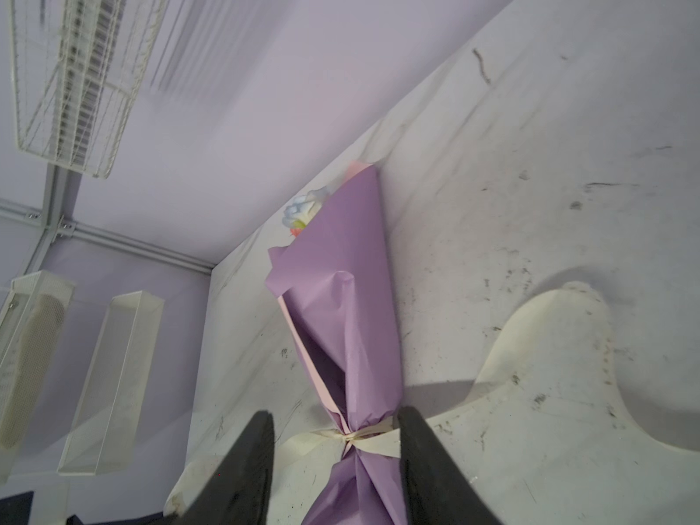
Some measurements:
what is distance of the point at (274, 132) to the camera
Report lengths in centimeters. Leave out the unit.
52.0
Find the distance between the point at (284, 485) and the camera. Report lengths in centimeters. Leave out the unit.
43.0
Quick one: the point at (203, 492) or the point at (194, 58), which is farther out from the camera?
point at (194, 58)
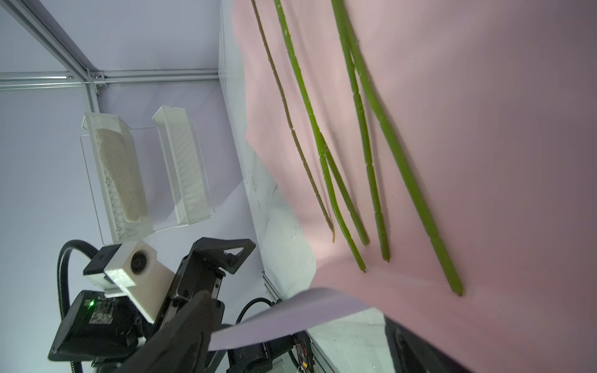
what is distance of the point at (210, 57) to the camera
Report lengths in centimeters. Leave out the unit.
70.9
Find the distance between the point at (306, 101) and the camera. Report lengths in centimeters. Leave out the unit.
20.3
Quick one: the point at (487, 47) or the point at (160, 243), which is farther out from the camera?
point at (160, 243)
